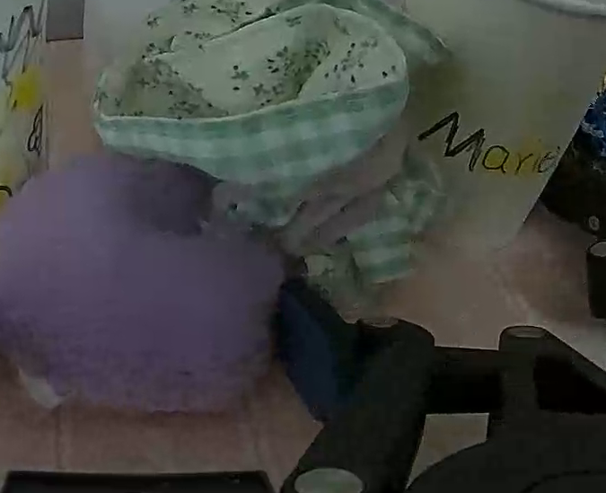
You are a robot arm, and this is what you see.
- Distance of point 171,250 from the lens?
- around 133mm
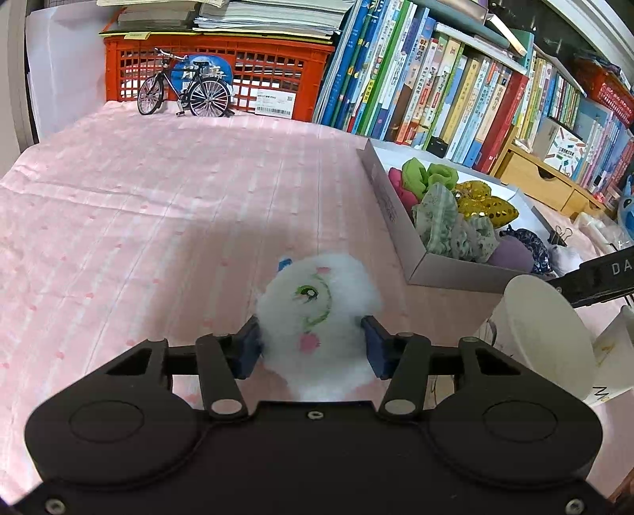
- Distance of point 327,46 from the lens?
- around 342mm
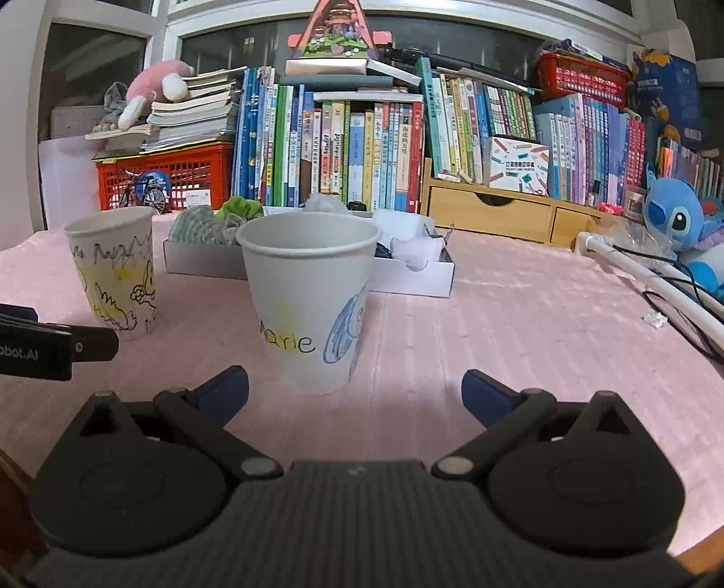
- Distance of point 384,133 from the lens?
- around 578mm
